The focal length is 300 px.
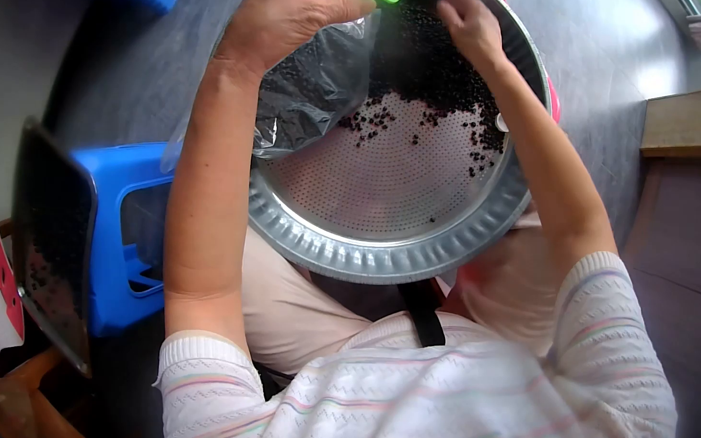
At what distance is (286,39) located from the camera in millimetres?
161

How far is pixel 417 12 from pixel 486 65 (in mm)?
176

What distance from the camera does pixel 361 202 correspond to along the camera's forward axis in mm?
427

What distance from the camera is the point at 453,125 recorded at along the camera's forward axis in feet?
1.336

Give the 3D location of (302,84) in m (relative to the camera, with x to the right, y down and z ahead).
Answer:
(-0.054, -0.148, 0.301)

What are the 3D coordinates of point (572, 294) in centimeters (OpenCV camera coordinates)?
(17.7, 6.6, 18.3)

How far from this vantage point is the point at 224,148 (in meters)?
0.187

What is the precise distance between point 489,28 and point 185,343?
426mm

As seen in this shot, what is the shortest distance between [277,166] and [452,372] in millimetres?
348

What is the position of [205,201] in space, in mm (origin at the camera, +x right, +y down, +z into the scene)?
(-104, -11, 194)

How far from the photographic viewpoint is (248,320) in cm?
30.9

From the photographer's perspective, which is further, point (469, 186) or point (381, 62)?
point (469, 186)

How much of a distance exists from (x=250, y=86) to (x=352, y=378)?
0.240 m

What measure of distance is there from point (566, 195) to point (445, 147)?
218mm

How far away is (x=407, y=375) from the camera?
22.4 centimetres

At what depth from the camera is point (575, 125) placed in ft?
2.376

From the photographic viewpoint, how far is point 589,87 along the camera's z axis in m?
0.662

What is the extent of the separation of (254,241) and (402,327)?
222mm

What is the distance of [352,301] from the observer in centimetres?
81.8
